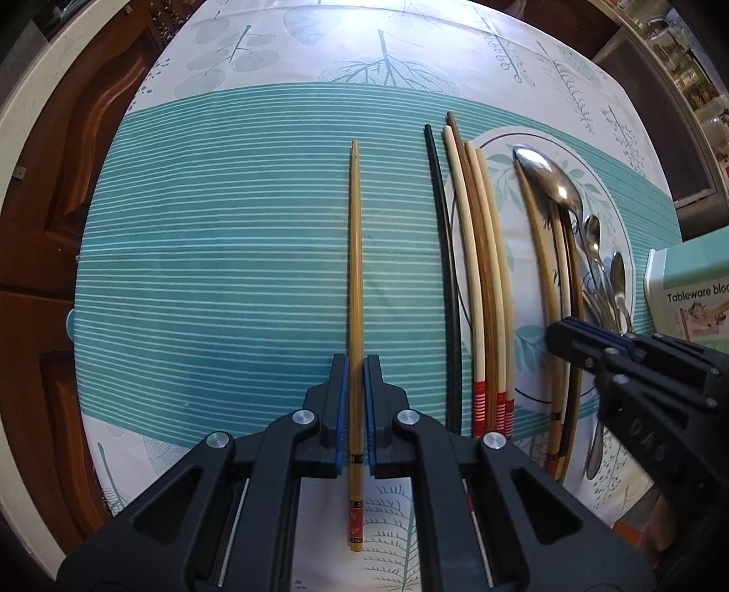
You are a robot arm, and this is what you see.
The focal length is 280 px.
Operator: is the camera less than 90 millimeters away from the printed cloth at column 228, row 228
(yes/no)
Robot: no
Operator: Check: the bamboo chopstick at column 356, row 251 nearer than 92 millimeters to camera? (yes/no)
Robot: no
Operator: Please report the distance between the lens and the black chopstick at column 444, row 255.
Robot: 139 millimeters
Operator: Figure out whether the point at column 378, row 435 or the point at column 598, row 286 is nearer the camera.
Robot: the point at column 378, row 435
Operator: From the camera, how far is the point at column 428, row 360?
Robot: 132 millimeters
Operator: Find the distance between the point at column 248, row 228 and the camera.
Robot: 132 millimeters
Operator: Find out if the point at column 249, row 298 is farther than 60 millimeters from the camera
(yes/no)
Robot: yes
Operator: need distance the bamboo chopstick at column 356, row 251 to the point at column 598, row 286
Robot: 168 millimeters
